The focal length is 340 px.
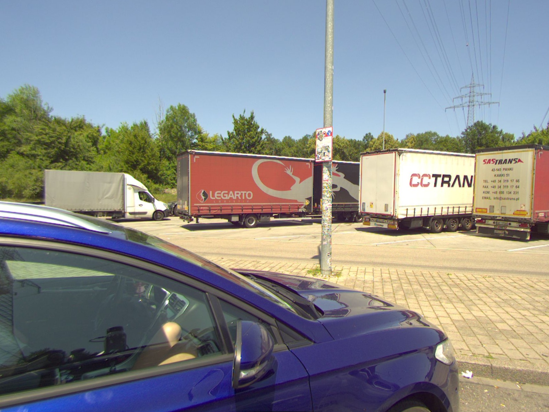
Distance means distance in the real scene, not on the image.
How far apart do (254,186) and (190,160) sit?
12.5 ft

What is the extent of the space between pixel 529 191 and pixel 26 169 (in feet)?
138

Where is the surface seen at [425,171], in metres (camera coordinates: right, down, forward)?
(7.54, -1.63, 16.68)

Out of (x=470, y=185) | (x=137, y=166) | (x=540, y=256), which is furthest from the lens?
(x=137, y=166)

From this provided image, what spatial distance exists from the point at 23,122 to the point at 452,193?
4766 centimetres

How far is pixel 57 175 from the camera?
2077 cm

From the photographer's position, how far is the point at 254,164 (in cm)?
1913

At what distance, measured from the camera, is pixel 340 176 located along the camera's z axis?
2218 cm

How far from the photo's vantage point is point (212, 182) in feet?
59.0

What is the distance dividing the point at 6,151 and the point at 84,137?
13.2m

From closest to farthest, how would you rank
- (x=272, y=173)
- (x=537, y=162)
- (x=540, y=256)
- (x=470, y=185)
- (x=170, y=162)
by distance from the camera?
(x=540, y=256)
(x=537, y=162)
(x=470, y=185)
(x=272, y=173)
(x=170, y=162)

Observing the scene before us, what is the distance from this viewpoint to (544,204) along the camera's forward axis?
14783 millimetres

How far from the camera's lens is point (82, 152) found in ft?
126

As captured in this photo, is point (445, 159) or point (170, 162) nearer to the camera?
point (445, 159)

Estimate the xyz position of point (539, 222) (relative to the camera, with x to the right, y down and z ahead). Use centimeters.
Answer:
(1206, 74, 1506)

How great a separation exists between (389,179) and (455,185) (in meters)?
4.63

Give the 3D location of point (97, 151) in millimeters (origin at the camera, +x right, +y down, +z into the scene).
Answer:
(-23575, -7009, 45709)

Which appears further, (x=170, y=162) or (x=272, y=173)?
(x=170, y=162)

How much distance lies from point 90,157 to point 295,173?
29551 mm

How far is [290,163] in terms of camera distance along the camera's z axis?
66.5 feet

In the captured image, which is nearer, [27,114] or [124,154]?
[124,154]

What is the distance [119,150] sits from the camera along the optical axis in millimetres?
41039

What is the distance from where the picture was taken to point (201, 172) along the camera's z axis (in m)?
17.7
